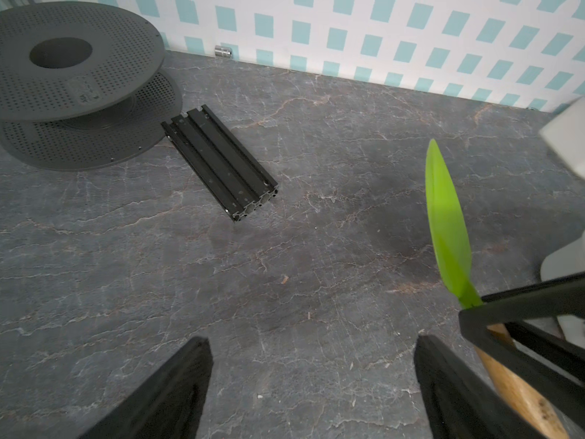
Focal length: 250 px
How far off are the gripper fingertips from the grey spool @ (95, 141)?
[A] 20.4 centimeters
[B] 33.9 centimeters
[B] 33.9 centimeters
